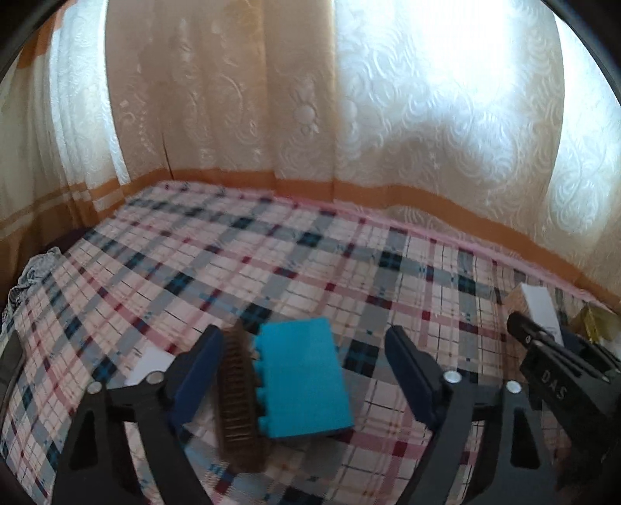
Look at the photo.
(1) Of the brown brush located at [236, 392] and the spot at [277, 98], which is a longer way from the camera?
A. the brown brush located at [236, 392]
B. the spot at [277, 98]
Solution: B
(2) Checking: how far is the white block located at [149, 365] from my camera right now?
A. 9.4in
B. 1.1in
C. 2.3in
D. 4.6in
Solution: D
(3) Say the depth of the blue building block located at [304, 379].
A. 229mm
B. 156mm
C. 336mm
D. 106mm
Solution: D
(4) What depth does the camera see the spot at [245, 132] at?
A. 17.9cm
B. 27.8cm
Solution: B
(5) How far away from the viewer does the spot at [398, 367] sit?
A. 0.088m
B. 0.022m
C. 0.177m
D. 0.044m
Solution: A
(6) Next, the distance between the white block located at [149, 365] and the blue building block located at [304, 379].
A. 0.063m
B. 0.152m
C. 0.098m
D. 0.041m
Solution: C
